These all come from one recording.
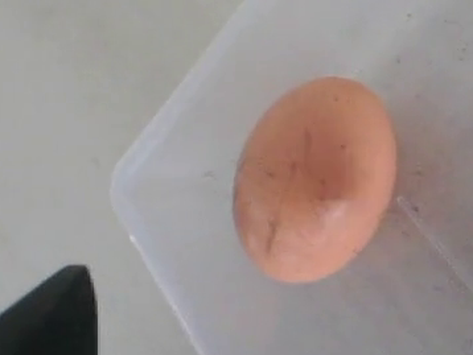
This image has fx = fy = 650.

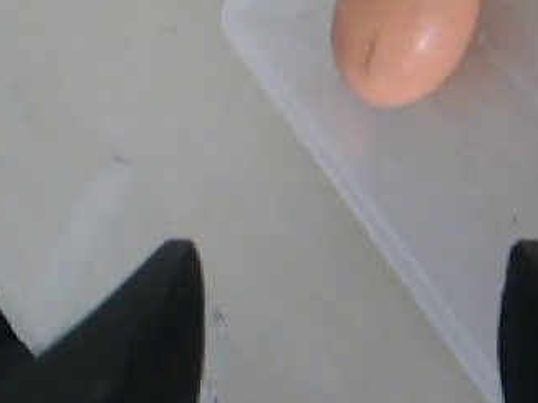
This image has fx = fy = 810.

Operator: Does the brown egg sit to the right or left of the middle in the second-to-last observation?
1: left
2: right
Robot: 2
